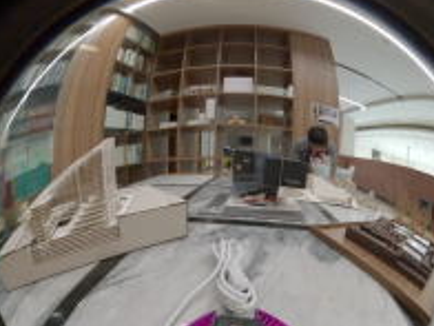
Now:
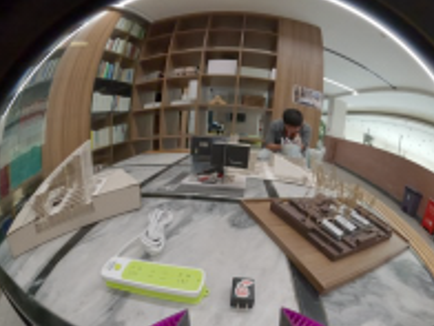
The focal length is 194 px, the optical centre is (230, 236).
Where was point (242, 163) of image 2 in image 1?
[299, 182]
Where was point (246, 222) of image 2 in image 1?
[331, 254]
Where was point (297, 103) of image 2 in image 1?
[316, 121]
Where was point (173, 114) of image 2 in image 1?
[190, 134]
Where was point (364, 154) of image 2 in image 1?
[376, 170]
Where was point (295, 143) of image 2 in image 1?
[325, 162]
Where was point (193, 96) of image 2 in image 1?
[211, 115]
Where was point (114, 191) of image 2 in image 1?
[150, 211]
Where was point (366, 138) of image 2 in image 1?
[374, 154]
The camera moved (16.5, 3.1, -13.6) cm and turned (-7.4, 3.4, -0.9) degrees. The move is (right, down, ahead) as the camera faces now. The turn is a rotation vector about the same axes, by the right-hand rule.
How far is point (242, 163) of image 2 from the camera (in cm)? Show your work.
Same point in image 1: (299, 182)
Lens distortion: too large to triangulate
Depth by eye ≈ 75.8 cm
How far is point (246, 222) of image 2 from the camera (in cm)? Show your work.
Same point in image 1: (331, 254)
Lens distortion: too large to triangulate
Depth by eye ≈ 56.0 cm
